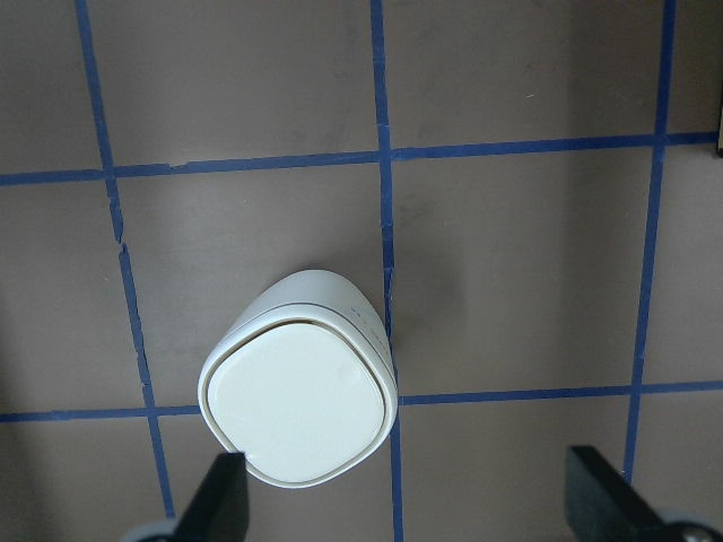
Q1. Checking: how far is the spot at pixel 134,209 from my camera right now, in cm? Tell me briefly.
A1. 46.5 centimeters from the camera.

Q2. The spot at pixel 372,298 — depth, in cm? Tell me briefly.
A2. 48.6 centimeters.

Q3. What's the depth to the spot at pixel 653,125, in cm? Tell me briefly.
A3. The camera is 44.0 centimeters from the spot at pixel 653,125.

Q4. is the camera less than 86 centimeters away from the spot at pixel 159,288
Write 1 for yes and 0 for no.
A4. 1

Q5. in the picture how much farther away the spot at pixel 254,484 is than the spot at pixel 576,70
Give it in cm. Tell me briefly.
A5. Just about 11.4 centimeters.

